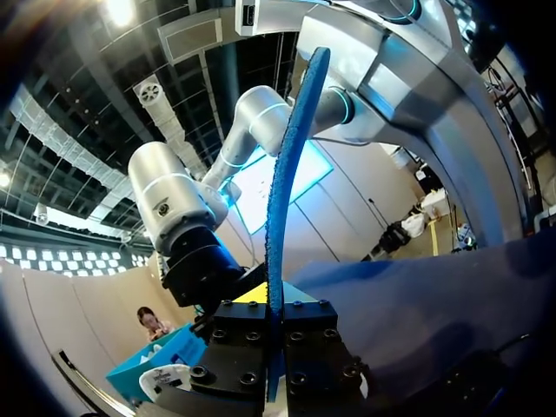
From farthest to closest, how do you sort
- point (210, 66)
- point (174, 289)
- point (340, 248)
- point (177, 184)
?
point (210, 66)
point (340, 248)
point (177, 184)
point (174, 289)

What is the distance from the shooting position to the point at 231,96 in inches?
168.58

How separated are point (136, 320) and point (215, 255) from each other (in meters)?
2.580

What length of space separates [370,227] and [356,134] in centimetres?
203.9

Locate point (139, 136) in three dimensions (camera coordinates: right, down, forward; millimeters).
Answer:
(-3526, -1957, 3450)

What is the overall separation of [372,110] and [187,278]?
54.8 cm

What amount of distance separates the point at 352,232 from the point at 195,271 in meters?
2.345

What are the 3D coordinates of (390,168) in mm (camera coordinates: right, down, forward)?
(1702, -655, 2308)

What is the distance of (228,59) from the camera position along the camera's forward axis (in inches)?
119.32

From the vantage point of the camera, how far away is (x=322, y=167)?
1.631m

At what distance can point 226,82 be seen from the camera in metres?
3.703

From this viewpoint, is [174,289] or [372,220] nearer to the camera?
[174,289]

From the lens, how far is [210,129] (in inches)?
199.72

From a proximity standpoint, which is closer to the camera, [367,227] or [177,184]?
[177,184]

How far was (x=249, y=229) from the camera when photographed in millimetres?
1839

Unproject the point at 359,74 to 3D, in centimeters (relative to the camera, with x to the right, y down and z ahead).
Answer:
(18.2, -30.5, 28.7)

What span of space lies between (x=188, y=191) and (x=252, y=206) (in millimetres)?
1609

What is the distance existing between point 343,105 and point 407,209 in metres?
2.514

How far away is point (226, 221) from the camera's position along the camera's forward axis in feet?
7.402

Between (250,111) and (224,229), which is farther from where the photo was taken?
(224,229)

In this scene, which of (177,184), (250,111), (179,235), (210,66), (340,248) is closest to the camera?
(179,235)

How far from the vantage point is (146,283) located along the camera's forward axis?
209.6 centimetres

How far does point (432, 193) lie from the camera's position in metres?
1.657
